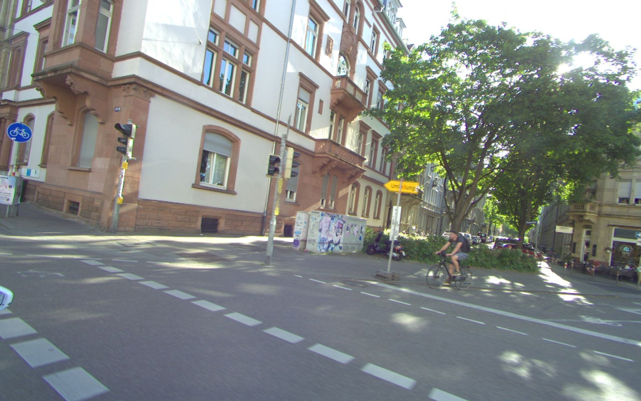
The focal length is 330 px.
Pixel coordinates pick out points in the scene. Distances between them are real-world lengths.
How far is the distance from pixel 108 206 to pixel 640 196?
35.6m

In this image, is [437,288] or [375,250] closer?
[437,288]

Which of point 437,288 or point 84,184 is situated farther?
point 84,184

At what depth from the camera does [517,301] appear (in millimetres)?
9689

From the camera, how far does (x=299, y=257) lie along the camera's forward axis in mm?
11504

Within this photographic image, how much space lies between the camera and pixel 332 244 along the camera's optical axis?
545 inches

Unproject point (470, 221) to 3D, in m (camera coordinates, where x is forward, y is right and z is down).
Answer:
(74.88, 33.82, 2.61)

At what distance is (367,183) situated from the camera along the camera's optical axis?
26.7m

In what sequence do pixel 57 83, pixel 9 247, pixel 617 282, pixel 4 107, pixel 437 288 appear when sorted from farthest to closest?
1. pixel 617 282
2. pixel 4 107
3. pixel 57 83
4. pixel 437 288
5. pixel 9 247

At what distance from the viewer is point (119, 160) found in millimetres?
10440

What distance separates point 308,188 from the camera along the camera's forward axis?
19498 mm

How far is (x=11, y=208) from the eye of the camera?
43.3ft

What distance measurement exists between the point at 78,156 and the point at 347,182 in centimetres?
1542

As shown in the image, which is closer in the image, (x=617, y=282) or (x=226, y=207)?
(x=226, y=207)

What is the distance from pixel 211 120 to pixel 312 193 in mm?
8014

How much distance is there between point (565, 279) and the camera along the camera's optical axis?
61.2ft

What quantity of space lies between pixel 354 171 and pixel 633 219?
2297 cm

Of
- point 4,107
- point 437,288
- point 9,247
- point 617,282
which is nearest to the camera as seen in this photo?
point 9,247

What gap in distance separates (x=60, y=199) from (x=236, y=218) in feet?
21.6

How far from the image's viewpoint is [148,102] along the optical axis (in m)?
11.1

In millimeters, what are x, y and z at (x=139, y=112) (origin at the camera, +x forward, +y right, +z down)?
(10860, -6009, -3069)

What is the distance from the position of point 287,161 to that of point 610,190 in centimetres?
3075

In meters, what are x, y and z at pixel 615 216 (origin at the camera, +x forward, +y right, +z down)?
(26.79, 23.83, 0.53)
